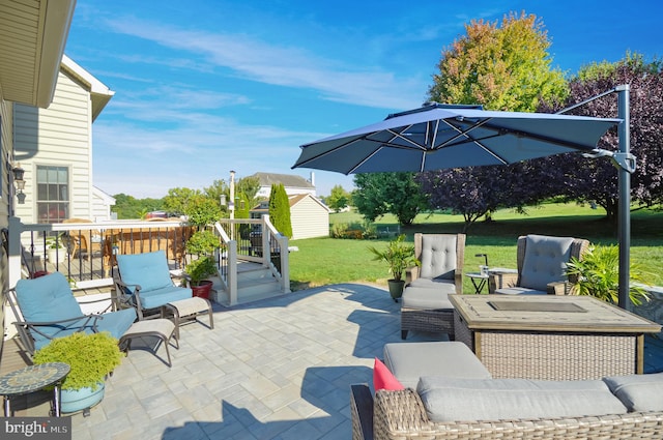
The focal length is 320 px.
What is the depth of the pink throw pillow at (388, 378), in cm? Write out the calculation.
Endpoints: (375, 358), (402, 390)
True span ≈ 20.4 cm
Span in the image = √((402 - 375)² + (390 - 358)²) = 42 px
Depth = focal length × true span / span in the image = 320 × 20.4 / 42 = 155.4 cm
